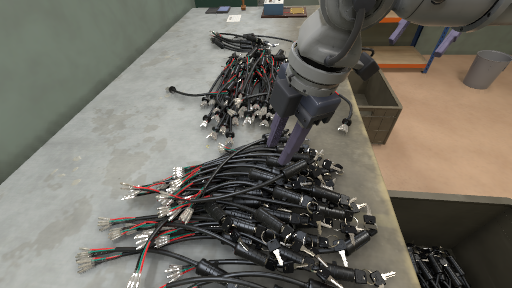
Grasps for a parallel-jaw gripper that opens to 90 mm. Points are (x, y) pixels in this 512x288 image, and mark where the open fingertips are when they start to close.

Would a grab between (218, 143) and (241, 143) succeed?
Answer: Yes

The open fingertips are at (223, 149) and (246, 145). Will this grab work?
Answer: No

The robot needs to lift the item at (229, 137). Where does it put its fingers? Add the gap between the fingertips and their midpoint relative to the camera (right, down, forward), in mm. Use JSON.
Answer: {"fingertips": [[225, 150], [236, 132]], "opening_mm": 72, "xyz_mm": [-63, -8, 589]}

